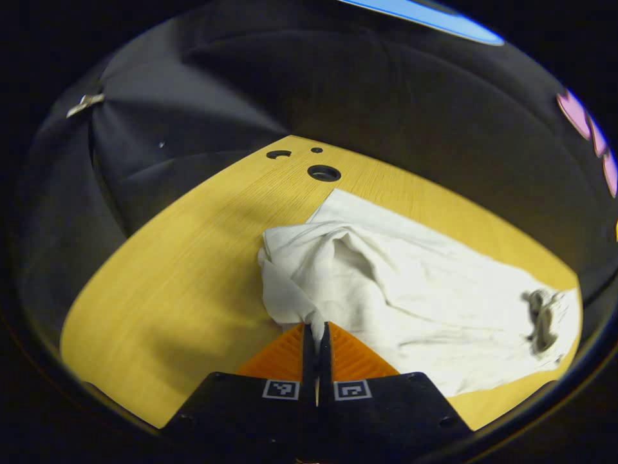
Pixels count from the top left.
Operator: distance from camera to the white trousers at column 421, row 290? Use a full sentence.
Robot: The camera is separated from the white trousers at column 421, row 290 by 17.5 centimeters.
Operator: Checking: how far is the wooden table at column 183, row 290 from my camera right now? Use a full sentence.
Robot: The picture puts the wooden table at column 183, row 290 at a depth of 15.0 centimeters.
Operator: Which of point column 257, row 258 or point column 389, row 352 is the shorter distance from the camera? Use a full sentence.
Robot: Of the two, point column 257, row 258 and point column 389, row 352, the one nearest the camera is point column 389, row 352.
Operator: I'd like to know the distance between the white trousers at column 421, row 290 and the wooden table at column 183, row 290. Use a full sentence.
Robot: Taking depth into account, the white trousers at column 421, row 290 and the wooden table at column 183, row 290 are 22.3 centimeters apart.
